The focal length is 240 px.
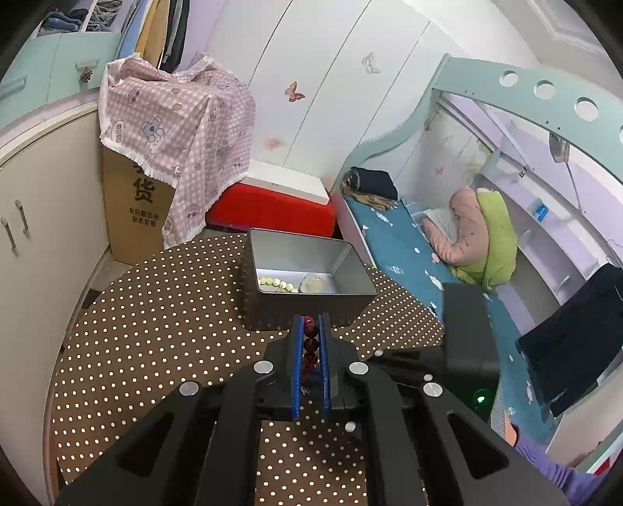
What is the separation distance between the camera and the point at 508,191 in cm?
137.0

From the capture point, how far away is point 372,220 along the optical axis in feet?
4.405

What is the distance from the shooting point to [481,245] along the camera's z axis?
1193 mm

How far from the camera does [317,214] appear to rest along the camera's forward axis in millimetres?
1411

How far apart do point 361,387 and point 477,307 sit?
9.2 cm

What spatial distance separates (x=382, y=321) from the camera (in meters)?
0.346

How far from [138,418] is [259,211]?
1.283 metres

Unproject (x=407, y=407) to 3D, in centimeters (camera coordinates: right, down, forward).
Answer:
(3.1, 4.8, 6.4)

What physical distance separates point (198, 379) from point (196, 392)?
0.158m

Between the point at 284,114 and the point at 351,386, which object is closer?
the point at 351,386

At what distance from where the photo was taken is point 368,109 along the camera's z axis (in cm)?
131.5

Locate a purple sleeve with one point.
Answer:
(545, 463)

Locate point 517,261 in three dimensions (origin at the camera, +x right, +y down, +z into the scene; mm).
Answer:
(1516, 3, 1306)

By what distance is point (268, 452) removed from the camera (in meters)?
0.163

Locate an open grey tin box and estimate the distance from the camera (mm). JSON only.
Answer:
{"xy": [350, 268], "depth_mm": 331}

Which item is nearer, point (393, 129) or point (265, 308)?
point (265, 308)

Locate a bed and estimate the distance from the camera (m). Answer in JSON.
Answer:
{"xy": [409, 241], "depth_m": 1.350}

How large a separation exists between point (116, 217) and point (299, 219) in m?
1.010

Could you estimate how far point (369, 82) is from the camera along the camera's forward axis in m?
1.182

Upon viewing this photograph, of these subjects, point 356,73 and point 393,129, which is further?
point 393,129

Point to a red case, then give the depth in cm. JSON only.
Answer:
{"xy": [272, 210], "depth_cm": 134.8}
